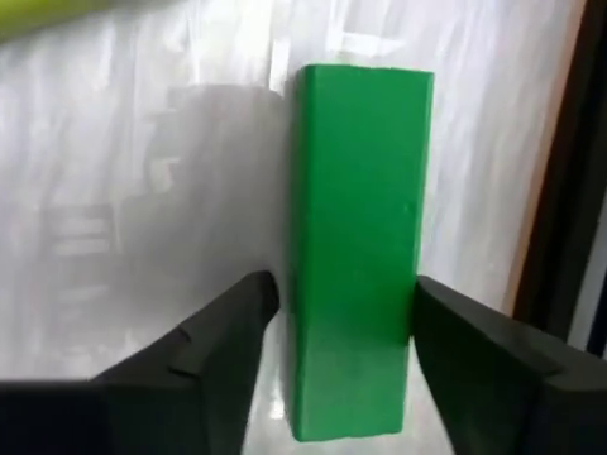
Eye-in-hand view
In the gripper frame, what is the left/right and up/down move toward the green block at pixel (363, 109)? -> Right 0.4cm, up 4.9cm
